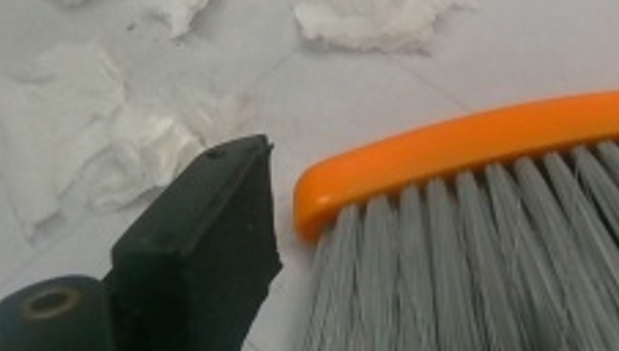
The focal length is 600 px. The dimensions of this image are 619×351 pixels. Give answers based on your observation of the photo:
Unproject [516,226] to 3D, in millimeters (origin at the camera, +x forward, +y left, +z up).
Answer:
(138, -50, -12)

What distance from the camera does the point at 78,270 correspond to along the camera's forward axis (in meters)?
0.17

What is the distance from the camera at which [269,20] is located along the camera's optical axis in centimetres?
20.5

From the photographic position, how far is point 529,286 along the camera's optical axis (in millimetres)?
130

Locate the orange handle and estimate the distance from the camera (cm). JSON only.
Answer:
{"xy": [598, 108], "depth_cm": 15.1}

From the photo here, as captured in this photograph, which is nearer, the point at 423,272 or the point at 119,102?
the point at 423,272

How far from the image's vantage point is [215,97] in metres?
0.19

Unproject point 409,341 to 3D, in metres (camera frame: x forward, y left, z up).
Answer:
(0.134, -0.023, -0.037)

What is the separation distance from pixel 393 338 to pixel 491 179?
1.84 inches

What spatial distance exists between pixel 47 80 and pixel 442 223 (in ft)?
0.44

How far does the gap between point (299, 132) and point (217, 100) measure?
0.03 meters

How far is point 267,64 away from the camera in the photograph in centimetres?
19.5

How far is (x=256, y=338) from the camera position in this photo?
0.497 feet

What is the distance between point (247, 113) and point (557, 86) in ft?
0.32

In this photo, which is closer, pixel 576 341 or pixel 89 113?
pixel 576 341

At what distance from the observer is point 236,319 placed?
0.279 ft

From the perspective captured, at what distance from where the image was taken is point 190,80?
0.638 feet
